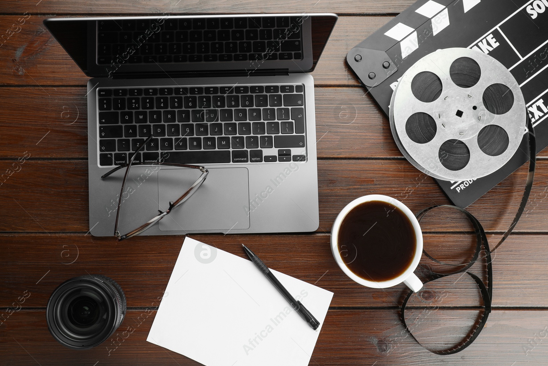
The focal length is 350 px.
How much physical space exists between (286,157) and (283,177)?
0.13 feet

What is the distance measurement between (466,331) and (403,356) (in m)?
0.14

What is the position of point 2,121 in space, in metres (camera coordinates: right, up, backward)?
(-0.55, 0.13, -0.71)

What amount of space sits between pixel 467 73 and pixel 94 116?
0.73 meters

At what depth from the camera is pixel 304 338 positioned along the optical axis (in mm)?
681

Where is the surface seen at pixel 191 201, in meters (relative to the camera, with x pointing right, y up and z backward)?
(-0.16, -0.04, -0.67)

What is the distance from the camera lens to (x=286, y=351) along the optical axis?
0.67 metres

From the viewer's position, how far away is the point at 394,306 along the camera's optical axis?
705mm

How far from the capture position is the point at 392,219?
2.06 feet

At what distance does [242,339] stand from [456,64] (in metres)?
0.68

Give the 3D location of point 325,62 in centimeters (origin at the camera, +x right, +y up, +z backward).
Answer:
(11, 25, -72)

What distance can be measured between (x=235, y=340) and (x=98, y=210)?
0.36 meters

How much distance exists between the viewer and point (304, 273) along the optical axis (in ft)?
2.28

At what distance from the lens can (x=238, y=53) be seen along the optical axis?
650 millimetres

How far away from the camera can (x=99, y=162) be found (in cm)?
67

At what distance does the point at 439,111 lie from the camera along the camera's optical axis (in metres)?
0.68

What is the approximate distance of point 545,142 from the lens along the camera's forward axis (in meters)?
0.71

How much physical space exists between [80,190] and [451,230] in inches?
29.9
